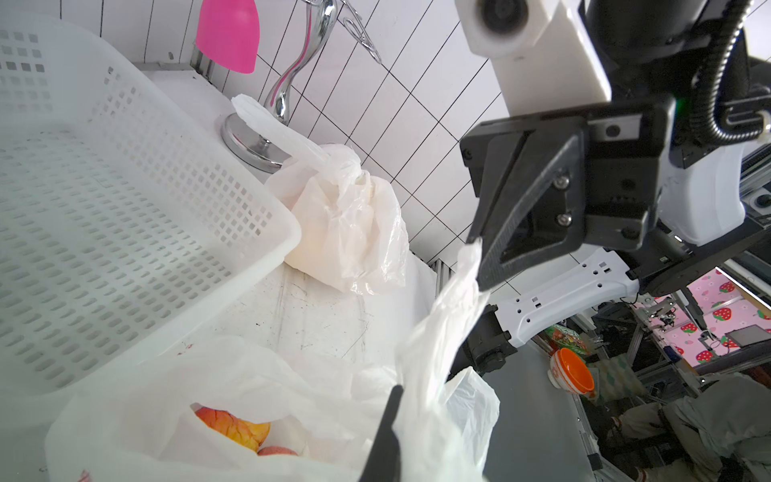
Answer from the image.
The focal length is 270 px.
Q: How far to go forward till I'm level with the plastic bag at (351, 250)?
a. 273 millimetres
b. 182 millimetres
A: a
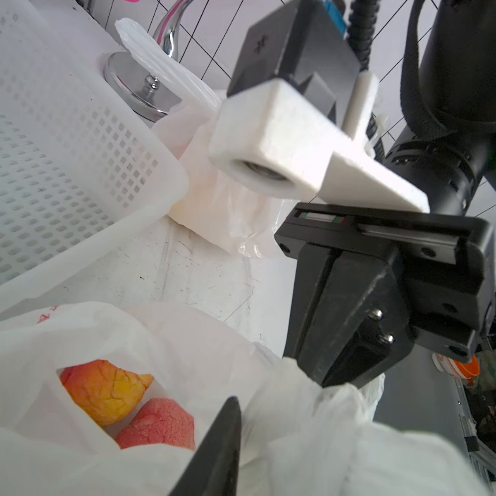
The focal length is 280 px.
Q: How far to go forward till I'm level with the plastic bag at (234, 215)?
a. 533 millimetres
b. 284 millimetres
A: b
